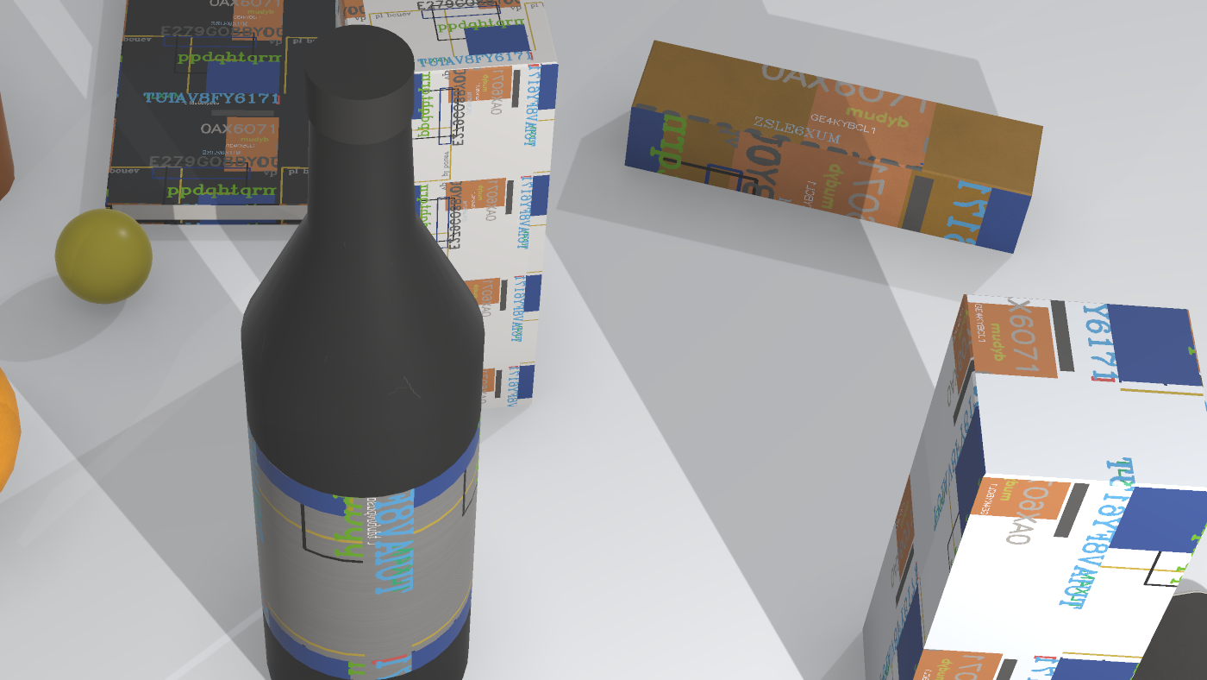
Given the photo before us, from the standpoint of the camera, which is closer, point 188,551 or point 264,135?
point 188,551

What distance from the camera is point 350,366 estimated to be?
0.662 m

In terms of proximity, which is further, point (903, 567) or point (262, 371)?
point (903, 567)

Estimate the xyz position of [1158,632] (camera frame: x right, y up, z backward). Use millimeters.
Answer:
(214, -113, -859)

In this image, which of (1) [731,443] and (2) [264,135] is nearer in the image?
(1) [731,443]

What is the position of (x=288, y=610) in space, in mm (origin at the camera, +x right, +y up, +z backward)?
(-109, -93, -766)

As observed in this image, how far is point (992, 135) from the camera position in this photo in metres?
0.985

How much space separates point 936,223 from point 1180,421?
0.321m

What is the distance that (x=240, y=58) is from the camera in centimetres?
101.7

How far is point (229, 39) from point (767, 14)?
260mm

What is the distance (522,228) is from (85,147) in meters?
0.261

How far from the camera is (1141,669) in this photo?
848 millimetres

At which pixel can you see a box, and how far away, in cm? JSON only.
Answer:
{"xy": [834, 146], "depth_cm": 97.3}

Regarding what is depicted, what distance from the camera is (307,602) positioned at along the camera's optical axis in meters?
0.753

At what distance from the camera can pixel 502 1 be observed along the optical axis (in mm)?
789

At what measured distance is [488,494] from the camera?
0.888 metres

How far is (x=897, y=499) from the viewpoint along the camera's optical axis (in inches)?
35.48

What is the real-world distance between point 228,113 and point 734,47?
245mm
